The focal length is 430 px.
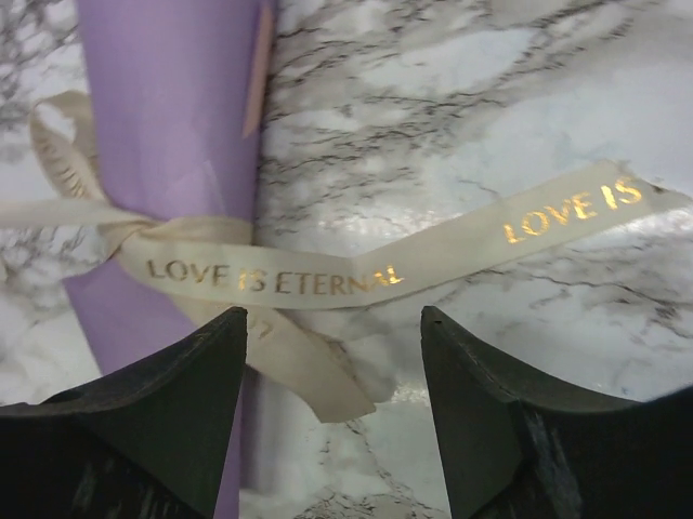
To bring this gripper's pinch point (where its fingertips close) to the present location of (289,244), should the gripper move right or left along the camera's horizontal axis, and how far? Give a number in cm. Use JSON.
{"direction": "left", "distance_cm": 2.5}

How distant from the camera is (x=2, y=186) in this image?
32.5cm

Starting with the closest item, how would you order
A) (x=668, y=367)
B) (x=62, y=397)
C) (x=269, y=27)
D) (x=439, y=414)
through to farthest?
(x=62, y=397) → (x=439, y=414) → (x=668, y=367) → (x=269, y=27)

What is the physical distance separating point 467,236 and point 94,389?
14.8 cm

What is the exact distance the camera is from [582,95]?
16.7cm

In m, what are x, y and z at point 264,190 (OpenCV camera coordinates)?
(-0.045, -0.038, 0.227)

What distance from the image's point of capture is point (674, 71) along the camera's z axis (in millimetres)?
155

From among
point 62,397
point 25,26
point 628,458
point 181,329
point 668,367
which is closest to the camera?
point 628,458

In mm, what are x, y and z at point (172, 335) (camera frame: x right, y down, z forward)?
(-76, 32, 182)

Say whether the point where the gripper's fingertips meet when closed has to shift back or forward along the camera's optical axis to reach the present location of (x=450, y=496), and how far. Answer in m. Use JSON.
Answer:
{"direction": "back", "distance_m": 0.040}

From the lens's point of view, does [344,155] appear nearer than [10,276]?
Yes

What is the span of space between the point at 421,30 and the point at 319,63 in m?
0.053

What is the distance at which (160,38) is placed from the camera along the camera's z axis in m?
0.168

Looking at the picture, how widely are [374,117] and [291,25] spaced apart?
0.073m

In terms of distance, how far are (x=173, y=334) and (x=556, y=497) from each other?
0.161m

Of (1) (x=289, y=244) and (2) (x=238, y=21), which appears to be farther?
(1) (x=289, y=244)

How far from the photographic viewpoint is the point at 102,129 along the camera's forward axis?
0.189 meters

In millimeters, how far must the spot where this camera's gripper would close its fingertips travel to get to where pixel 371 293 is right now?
51

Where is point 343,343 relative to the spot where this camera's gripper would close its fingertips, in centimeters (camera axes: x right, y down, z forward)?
(0.3, 2.0, 5.7)

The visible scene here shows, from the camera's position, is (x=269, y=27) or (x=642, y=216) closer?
(x=642, y=216)

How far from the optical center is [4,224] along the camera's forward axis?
200mm

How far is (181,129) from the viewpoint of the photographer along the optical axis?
176mm

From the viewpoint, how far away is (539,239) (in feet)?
0.564

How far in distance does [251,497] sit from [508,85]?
0.785ft

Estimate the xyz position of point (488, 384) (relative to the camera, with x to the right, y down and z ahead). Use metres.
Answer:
(0.027, 0.023, 0.081)

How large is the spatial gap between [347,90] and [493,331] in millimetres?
133

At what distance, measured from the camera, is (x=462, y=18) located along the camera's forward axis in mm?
186
